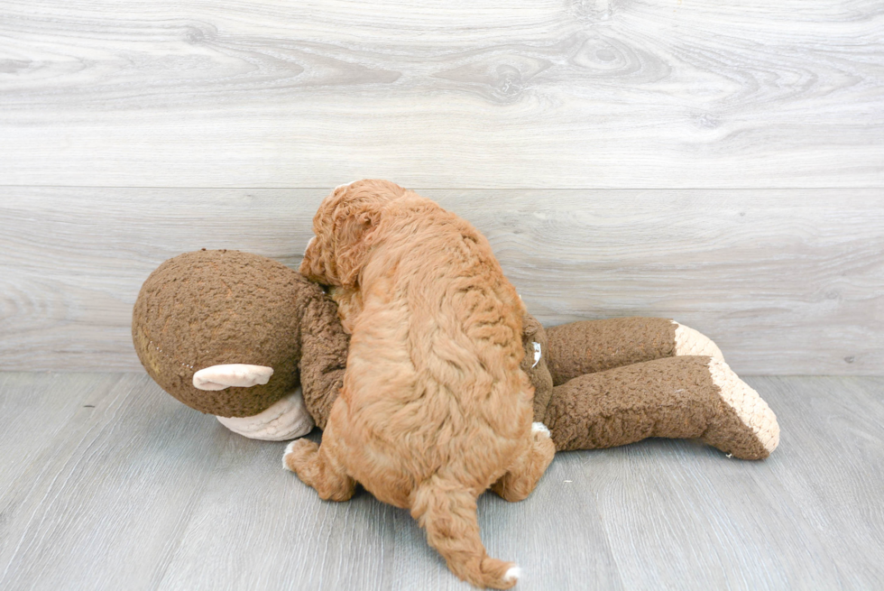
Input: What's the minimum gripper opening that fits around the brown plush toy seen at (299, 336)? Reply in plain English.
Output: Something like 20.1cm.
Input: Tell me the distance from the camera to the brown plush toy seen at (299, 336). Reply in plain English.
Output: It's 64.1cm away.
